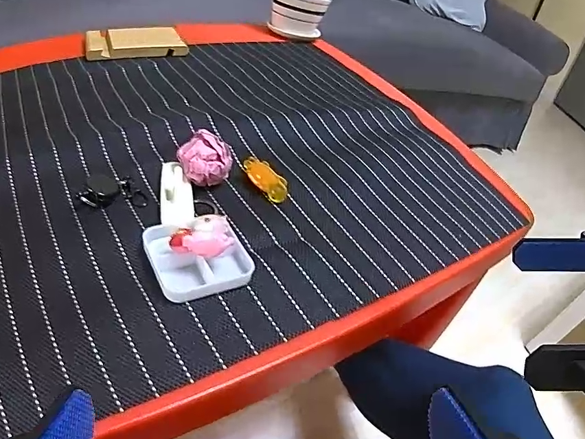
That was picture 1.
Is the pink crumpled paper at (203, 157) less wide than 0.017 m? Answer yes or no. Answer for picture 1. no
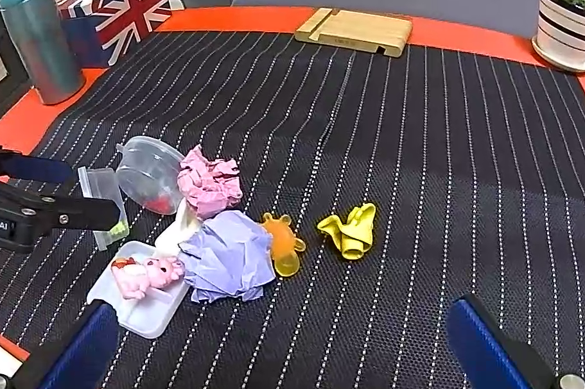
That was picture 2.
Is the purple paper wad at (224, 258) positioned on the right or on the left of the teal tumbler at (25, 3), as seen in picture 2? right
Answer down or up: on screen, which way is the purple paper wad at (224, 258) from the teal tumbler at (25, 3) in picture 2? down
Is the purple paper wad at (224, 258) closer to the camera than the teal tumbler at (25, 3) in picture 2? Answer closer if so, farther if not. closer
